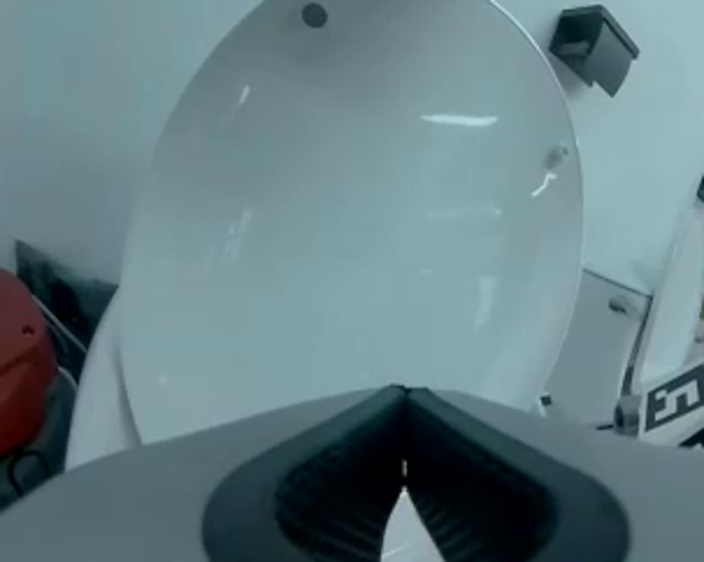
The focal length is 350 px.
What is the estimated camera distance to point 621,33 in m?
0.46

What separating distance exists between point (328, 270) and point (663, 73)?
1188 mm

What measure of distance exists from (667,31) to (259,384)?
1.31 meters

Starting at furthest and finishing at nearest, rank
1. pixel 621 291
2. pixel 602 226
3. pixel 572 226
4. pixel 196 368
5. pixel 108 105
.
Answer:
pixel 602 226 > pixel 621 291 > pixel 108 105 > pixel 572 226 > pixel 196 368

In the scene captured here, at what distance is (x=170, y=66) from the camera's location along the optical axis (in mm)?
408

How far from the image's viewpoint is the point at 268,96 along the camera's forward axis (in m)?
0.17

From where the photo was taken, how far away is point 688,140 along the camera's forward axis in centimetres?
86.1

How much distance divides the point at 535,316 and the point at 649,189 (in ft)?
3.27

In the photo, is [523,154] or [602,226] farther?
[602,226]

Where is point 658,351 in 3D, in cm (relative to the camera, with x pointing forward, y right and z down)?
(61.2, 66.4, 18.5)

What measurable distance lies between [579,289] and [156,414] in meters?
0.80

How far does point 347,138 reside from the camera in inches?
8.02

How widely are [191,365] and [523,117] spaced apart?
30.5 centimetres

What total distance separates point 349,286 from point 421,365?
0.320 feet

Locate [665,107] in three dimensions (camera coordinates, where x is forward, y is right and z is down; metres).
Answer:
(0.744, 0.965, -0.507)

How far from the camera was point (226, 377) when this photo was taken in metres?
0.21

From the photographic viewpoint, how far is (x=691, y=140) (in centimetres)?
87.0

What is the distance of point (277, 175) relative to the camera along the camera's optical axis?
0.19 meters

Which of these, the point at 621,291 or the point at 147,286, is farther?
the point at 621,291

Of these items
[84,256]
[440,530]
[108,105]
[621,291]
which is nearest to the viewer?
[440,530]

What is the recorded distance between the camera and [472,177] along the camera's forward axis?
25.5cm

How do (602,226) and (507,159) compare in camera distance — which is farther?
(602,226)

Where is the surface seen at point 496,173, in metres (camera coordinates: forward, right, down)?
(0.263, 0.118, -0.087)
